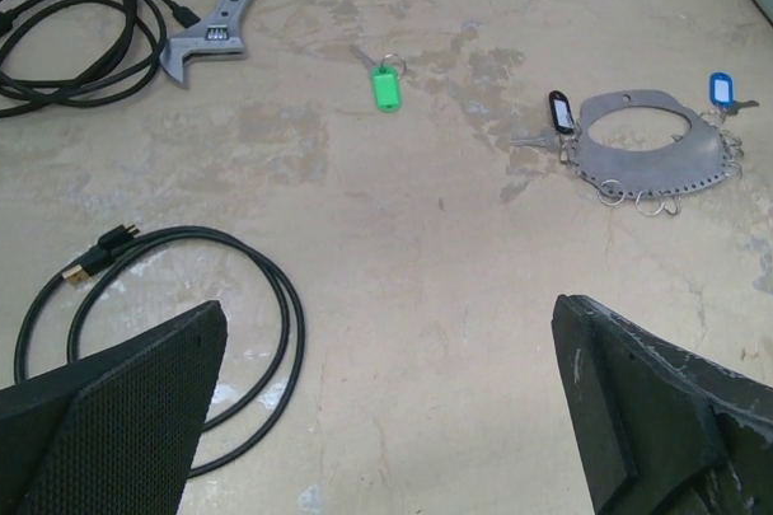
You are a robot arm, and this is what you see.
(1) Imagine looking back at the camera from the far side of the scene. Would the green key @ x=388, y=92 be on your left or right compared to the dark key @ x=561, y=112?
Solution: right
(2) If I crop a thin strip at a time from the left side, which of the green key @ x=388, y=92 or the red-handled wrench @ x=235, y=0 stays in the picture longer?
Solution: the green key
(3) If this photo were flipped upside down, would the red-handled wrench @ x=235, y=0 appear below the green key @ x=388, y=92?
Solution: yes
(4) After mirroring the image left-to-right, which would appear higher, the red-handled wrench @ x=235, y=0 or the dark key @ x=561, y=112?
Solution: the red-handled wrench
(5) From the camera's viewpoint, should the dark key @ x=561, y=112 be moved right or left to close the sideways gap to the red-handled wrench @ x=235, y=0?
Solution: left
